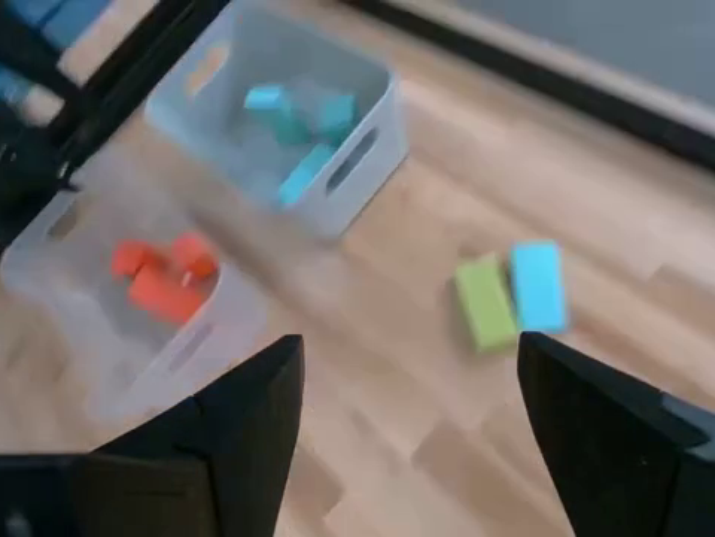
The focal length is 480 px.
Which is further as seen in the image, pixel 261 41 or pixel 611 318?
pixel 261 41

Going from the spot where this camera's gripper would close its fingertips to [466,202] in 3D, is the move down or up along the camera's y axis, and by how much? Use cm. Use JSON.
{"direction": "up", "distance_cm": 7.0}

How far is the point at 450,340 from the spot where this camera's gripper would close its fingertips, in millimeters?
240

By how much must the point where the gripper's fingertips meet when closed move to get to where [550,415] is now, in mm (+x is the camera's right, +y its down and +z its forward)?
(22, 9, -20)

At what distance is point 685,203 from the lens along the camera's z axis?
1.039 ft

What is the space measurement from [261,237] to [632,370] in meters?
0.303

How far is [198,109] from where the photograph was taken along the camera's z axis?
45.2 cm

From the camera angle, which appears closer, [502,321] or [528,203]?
[502,321]

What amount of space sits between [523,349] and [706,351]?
0.257m

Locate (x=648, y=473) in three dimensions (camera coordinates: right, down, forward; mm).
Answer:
(39, 28, 63)

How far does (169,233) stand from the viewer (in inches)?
18.39

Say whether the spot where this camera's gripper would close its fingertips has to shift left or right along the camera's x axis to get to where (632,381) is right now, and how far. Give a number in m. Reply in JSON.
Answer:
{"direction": "right", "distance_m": 0.032}

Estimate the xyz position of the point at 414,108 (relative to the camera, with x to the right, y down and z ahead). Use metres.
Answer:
(0.050, -0.140, 0.420)

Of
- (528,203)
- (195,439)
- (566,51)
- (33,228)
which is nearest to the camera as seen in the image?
(195,439)

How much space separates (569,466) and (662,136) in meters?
0.327

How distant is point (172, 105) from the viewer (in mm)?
431

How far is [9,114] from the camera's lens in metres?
0.567

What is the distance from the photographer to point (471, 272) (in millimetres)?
338

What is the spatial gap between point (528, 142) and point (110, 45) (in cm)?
52.8

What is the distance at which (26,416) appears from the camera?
45.0 cm

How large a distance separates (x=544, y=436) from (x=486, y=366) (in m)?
0.243

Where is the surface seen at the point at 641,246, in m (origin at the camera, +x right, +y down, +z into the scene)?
(0.191, -0.015, 0.318)

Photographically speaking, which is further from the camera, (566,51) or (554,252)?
(566,51)

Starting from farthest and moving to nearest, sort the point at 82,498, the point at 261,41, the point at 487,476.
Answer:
the point at 261,41
the point at 487,476
the point at 82,498

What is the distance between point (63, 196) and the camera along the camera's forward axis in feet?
1.377

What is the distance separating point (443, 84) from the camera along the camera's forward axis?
1.370ft

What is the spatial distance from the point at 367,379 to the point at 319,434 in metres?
0.053
